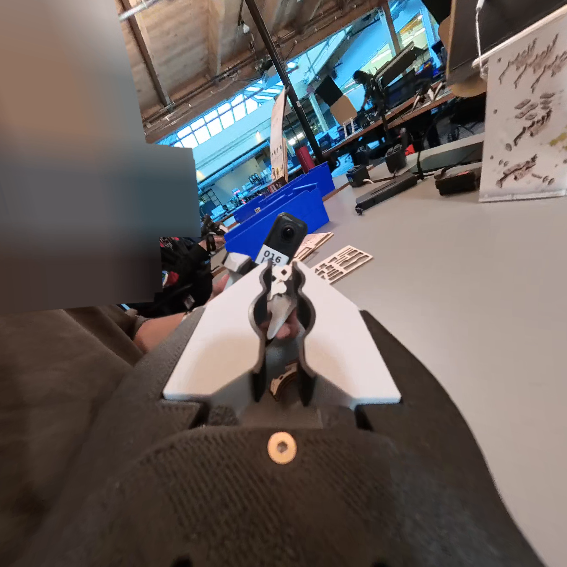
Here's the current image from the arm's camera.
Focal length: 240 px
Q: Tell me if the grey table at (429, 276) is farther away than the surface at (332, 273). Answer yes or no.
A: No.
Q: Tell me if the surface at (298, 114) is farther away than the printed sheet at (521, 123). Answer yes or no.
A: Yes.
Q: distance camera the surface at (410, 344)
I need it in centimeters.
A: 20.7cm.
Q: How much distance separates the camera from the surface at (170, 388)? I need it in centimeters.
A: 6.5cm.
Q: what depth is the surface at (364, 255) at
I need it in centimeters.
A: 37.6cm.
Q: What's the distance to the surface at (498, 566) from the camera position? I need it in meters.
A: 0.036m.
